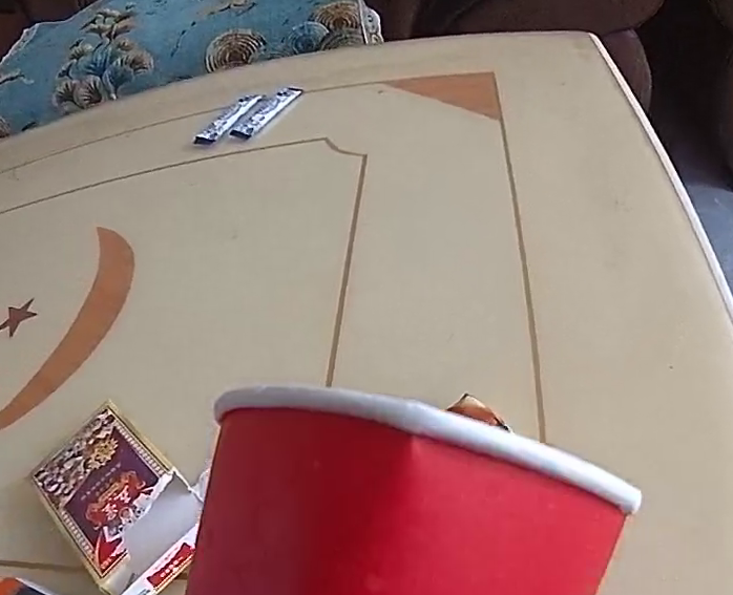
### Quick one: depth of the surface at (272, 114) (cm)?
About 55.1 centimetres.

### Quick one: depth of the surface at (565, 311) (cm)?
About 32.2 centimetres.

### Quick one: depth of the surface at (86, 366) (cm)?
About 36.2 centimetres.

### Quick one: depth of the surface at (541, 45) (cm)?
About 59.0 centimetres.

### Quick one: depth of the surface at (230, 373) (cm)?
About 33.2 centimetres.

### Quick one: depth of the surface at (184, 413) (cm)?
About 31.8 centimetres.

